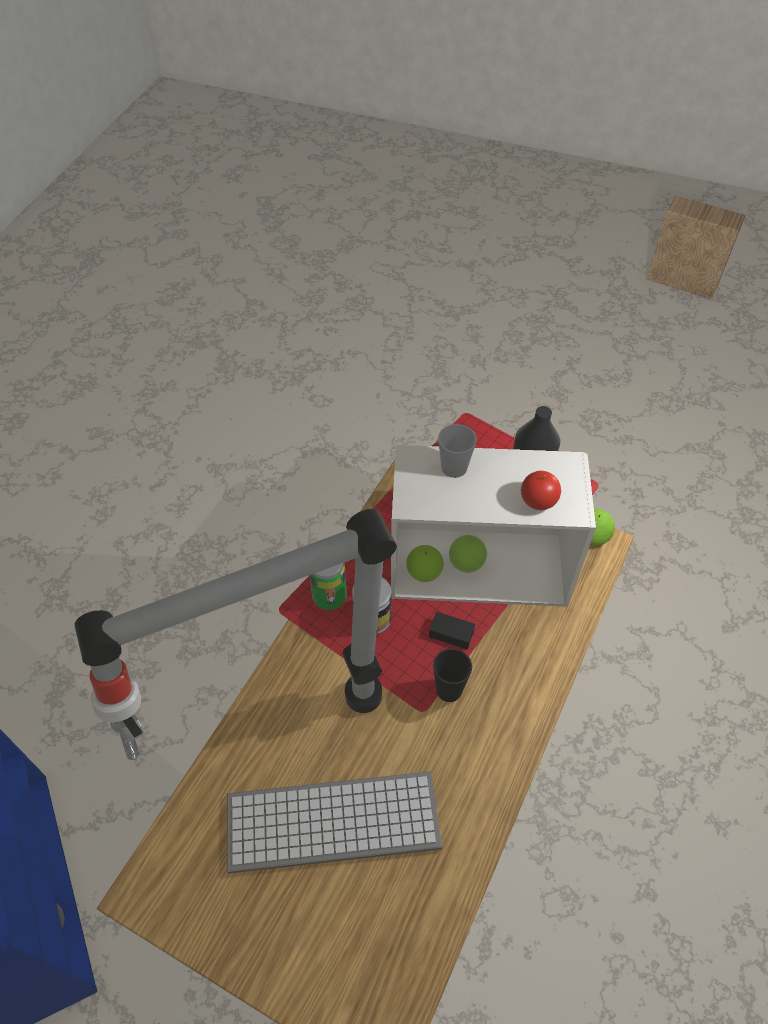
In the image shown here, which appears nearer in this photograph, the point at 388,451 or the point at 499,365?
the point at 388,451

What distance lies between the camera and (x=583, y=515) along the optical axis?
1.490 meters

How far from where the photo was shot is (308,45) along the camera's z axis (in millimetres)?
4035

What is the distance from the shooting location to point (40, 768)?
227.7 cm

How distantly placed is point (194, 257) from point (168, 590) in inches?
64.11

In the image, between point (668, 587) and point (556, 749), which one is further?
point (668, 587)

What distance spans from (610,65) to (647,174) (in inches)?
20.23

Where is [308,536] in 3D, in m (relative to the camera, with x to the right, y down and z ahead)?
(-0.243, 0.079, 2.721)

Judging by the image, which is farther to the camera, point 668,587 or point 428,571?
point 668,587

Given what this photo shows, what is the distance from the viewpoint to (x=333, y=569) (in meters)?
1.598

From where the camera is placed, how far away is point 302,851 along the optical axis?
1.407 metres

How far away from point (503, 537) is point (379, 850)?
686 mm

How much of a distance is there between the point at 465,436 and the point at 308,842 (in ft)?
2.454

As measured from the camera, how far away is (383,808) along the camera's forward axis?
144.8cm

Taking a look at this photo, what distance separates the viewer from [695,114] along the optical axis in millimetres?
3677

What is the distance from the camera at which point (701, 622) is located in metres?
2.537

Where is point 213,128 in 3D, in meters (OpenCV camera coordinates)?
(-0.836, -1.881, 4.146)
